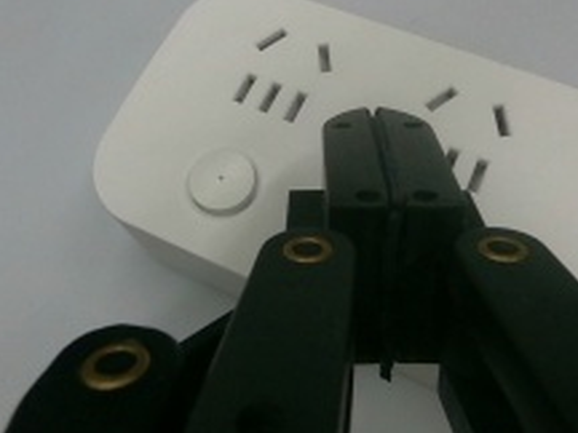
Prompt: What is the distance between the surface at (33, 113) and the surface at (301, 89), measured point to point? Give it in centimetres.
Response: 8.8 cm

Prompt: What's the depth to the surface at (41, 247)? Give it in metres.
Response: 0.158 m

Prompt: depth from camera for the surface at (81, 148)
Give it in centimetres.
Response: 16.7 cm

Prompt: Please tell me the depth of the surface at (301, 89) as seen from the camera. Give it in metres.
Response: 0.130 m

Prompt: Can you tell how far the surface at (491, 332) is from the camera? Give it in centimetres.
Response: 6.5 cm

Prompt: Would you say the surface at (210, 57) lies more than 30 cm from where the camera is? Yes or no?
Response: No

